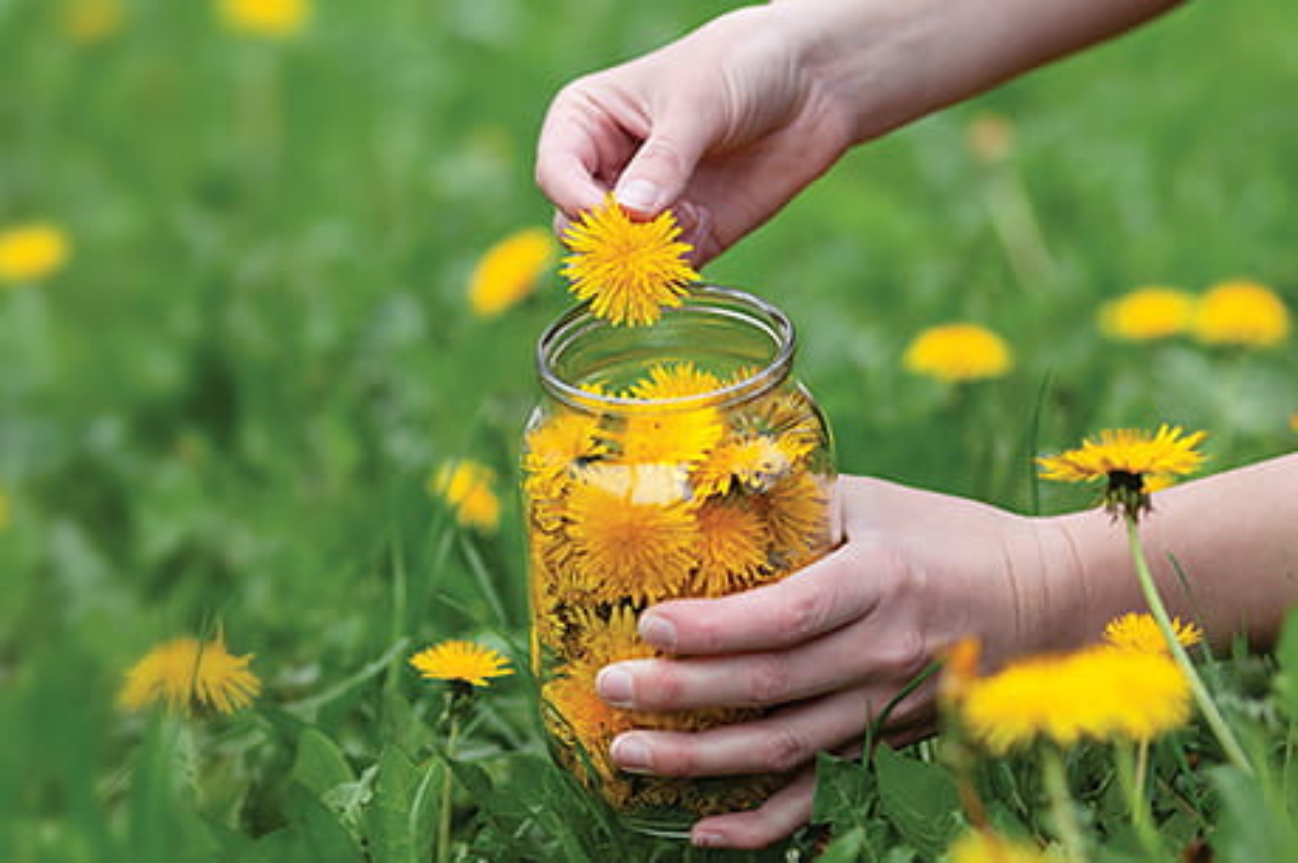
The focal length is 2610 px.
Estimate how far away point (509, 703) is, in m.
0.919
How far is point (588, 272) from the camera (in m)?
0.782
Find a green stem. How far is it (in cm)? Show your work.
Location: (1180, 652)
Edge pixels: (1127, 514), (1248, 774)
Size in the image = √((1248 − 1127)² + (774 − 514)²) = 287 px
Real size ≈ 8.0 cm
Depth = focal length × real size / size in the image = 2610 × 8.0 / 287 = 72.8 cm
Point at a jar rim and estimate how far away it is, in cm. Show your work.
Location: (684, 401)
Edge pixels: (537, 368), (797, 339)
Size in the image = √((797 − 537)² + (368 − 339)²) = 262 px
Real size ≈ 8.3 cm
Depth = focal length × real size / size in the image = 2610 × 8.3 / 262 = 82.7 cm
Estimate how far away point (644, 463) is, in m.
0.770
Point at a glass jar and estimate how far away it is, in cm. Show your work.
Location: (664, 514)
Edge pixels: (613, 808), (704, 289)
Size in the image = √((704 − 613)² + (808 − 289)²) = 527 px
Real size ≈ 15.8 cm
Depth = focal length × real size / size in the image = 2610 × 15.8 / 527 = 78.3 cm
